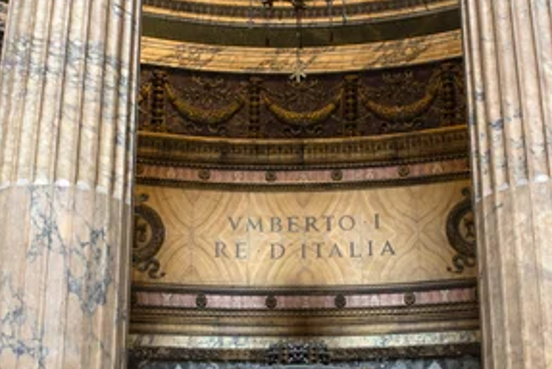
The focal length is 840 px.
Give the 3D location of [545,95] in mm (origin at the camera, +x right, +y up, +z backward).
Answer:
(1610, 532, -5057)

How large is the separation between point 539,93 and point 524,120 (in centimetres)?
19

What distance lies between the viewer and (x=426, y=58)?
430 inches

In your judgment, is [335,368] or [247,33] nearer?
[335,368]

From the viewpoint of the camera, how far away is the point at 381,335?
10.1 m

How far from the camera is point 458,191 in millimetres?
10453

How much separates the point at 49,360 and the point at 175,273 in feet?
18.6

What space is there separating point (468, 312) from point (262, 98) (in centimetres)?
382

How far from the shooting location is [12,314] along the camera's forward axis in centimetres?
475

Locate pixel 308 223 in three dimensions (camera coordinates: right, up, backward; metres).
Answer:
(0.42, -0.51, -10.77)

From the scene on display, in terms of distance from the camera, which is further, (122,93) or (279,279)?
(279,279)

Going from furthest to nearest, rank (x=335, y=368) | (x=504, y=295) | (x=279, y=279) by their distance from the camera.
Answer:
(x=279, y=279) > (x=335, y=368) > (x=504, y=295)

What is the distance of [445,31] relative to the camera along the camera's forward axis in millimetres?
10991

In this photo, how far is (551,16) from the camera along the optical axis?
524 centimetres

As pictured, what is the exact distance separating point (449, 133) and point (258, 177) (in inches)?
97.4

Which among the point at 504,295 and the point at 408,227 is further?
the point at 408,227

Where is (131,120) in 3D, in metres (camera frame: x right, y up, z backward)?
(-0.95, 0.42, -5.56)

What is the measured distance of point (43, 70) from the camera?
5.31 metres

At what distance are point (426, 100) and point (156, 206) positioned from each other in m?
3.66

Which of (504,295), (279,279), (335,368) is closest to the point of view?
(504,295)

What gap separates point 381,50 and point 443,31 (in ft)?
2.72

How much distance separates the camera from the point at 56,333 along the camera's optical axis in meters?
4.72

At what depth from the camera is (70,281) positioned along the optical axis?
4.85m
